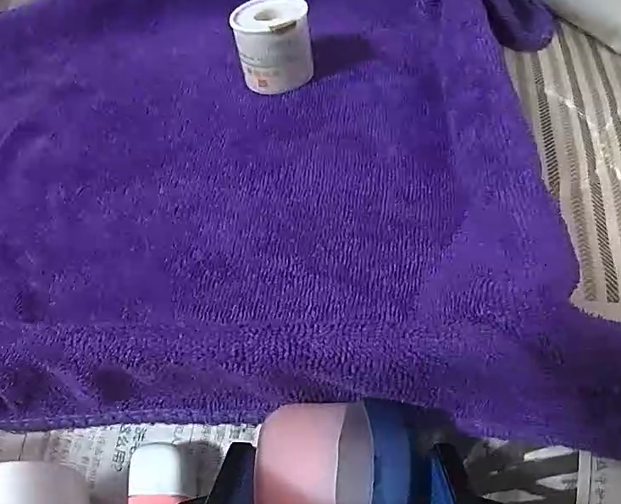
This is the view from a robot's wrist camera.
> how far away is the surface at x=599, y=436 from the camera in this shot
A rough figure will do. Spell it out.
One hundred two millimetres.
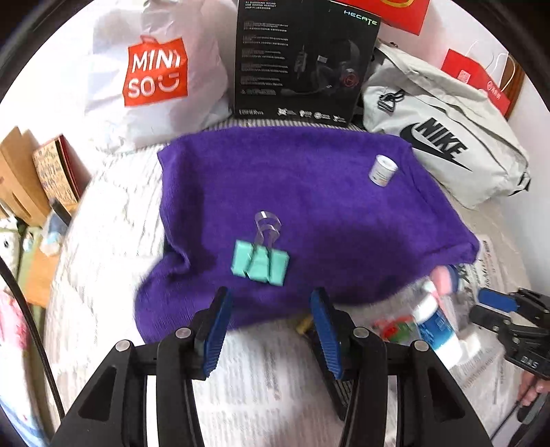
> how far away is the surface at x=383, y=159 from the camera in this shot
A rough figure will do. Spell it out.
Two hundred thirty-four millimetres.
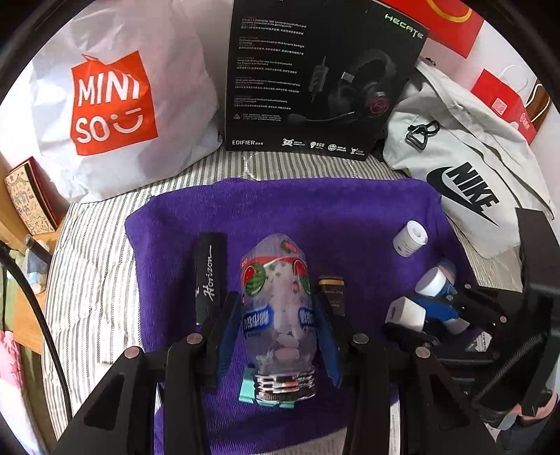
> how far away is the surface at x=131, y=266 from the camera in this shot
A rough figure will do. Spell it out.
One hundred sixty-nine millimetres.
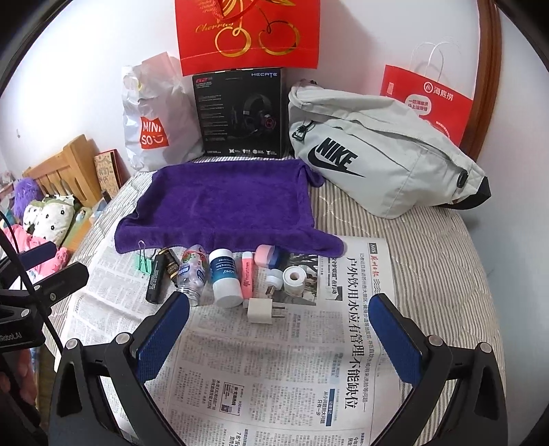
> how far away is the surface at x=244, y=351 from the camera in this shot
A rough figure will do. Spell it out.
Two hundred seventeen millimetres.
